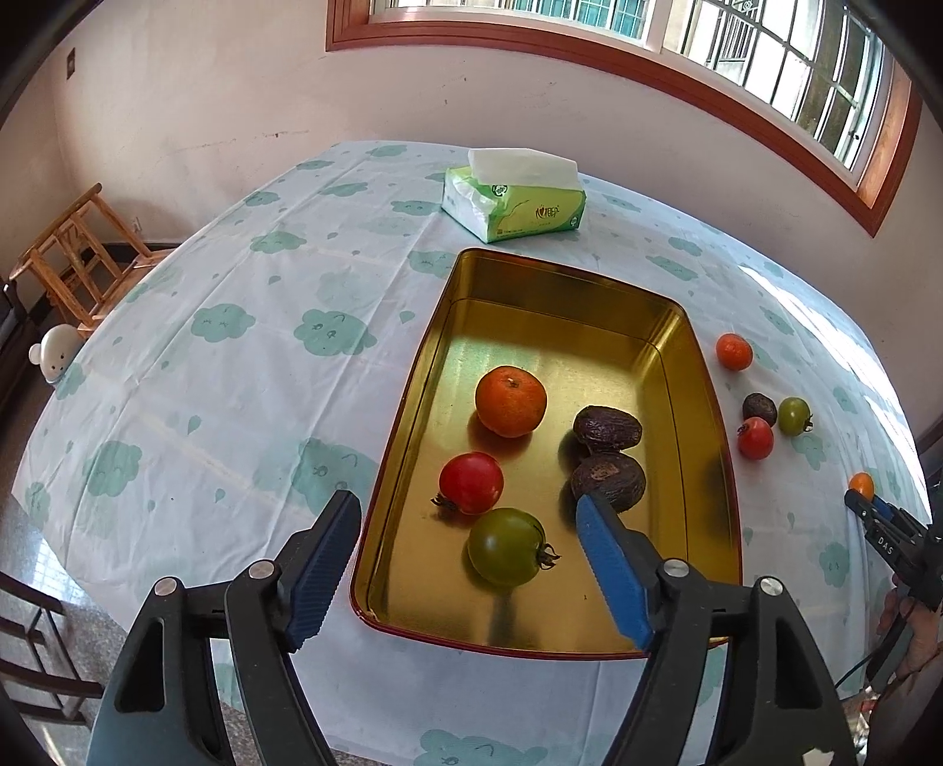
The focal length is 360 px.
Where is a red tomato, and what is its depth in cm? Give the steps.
Pixel: (470, 479)
Edge pixels: (440, 473), (502, 491)
Apparent size = sqrt((502 - 440)^2 + (491 - 473)^2) = 65 px
Physical size ≈ 3.1 cm
Distance = focal length * physical size / apparent size = 360 * 3.1 / 65 = 17.2 cm
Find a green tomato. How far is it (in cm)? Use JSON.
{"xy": [508, 549], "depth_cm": 14.3}
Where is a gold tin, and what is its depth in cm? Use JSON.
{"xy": [597, 339], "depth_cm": 27.2}
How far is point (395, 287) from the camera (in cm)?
28.3
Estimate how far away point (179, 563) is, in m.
0.140
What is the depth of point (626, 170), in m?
0.659
